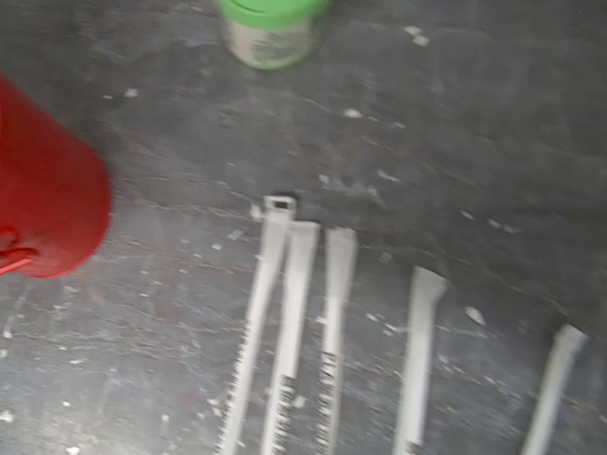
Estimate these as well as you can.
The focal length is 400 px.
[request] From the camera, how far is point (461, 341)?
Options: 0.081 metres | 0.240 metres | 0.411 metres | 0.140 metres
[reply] 0.240 metres
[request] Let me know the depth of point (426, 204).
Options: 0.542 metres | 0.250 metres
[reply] 0.250 metres
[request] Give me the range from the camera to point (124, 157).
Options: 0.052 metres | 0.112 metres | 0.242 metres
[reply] 0.242 metres
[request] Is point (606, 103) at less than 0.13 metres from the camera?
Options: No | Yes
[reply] No
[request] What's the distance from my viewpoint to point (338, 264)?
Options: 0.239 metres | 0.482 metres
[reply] 0.239 metres
